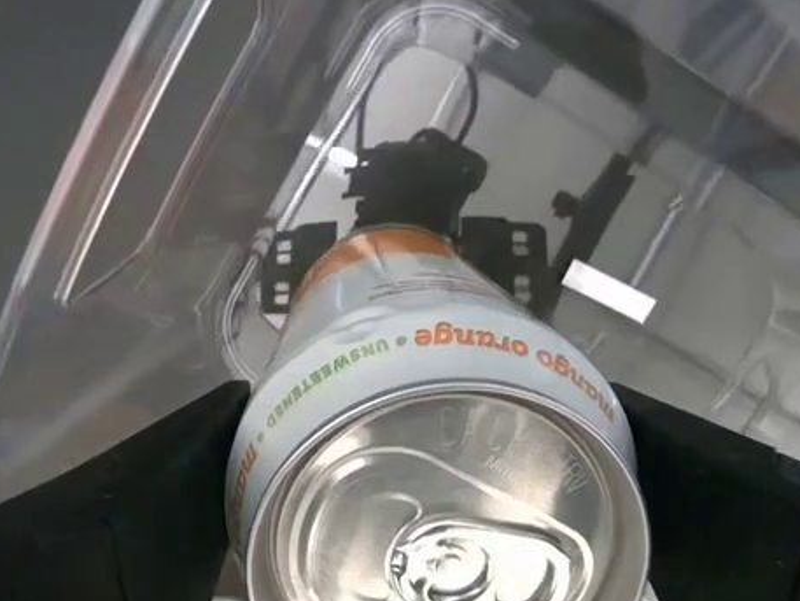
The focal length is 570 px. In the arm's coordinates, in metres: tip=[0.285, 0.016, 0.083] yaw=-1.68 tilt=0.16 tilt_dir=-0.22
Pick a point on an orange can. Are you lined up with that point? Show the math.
Orange can: pixel (436, 449)
Spot straight below the gripper: (431, 413)
Offset right in the image ≈ -0.003 m
Offset up in the image ≈ 0.008 m (measured in the arm's xy plane; from this camera angle, the point appears below the landing spot)
Image right, in the arm's axes = (cos(yaw), sin(yaw)) = (cos(-1.68), sin(-1.68)) = (-0.109, -0.994)
Image up, in the arm's axes = (-sin(yaw), cos(yaw)) = (0.994, -0.109)
Move = offset right × image right + offset up × image up = -0.003 × (-0.109, -0.994) + 0.008 × (0.994, -0.109) = (0.008, 0.002) m
New position = tip + move = (0.285, 0.016) + (0.008, 0.002) = (0.293, 0.018) m
Length of the move = √(0.008² + 0.002²) = 0.008 m
Lined up (within 0.02 m)? 0.008 < 0.02, so yes
